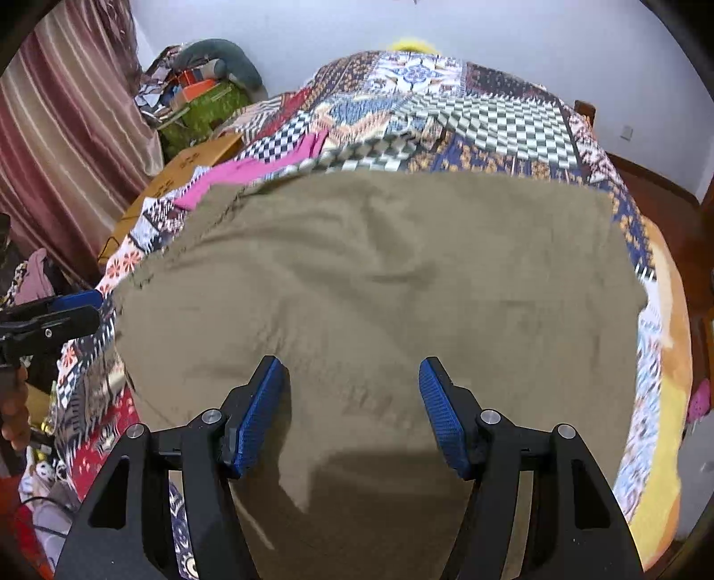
Is the camera closer to the pants seen at (x=379, y=286) than to the cardboard box seen at (x=179, y=174)?
(A) Yes
(B) No
Answer:
(A) Yes
Could you estimate how far point (x=253, y=115) is from the camera?
(A) 310 cm
(B) 41 cm
(C) 158 cm
(D) 81 cm
Answer:
(D) 81 cm
how much farther is point (x=263, y=69) compared to point (x=269, y=343)
(A) 102 cm
(B) 161 cm
Answer:
(A) 102 cm
Depth estimate for point (x=481, y=417), please.
(A) 13 cm
(B) 7 cm
(C) 2 cm
(D) 4 cm
Answer:
(B) 7 cm
I want to know how far point (x=360, y=415) is from the camera.
(A) 51 cm
(B) 11 cm
(C) 5 cm
(D) 24 cm
Answer:
(B) 11 cm
When you look at this photo, can you tell me which of the two, point (x=185, y=340) or point (x=332, y=112), is positioned farther away from the camera that took it?
(A) point (x=332, y=112)
(B) point (x=185, y=340)
Answer:
(A) point (x=332, y=112)
